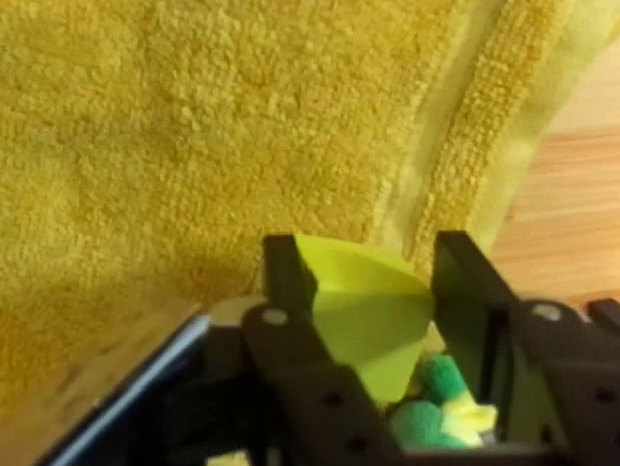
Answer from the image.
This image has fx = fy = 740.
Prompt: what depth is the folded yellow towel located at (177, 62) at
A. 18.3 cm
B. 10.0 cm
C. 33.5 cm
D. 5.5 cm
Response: A.

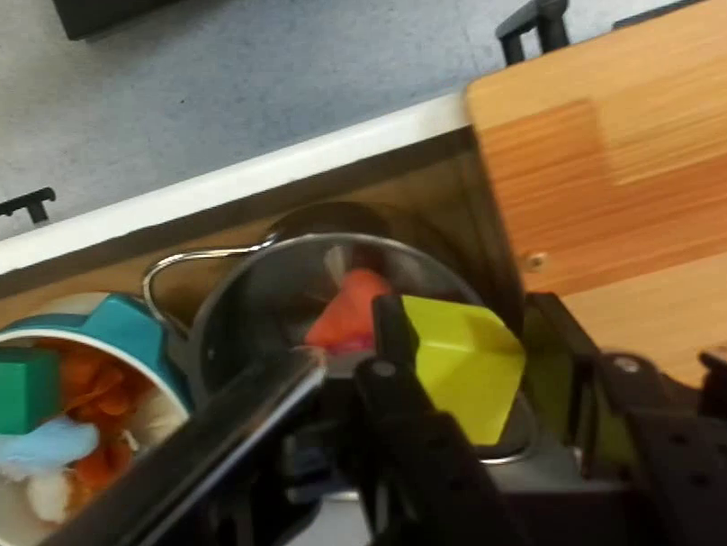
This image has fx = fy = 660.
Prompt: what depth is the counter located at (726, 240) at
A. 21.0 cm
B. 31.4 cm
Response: A.

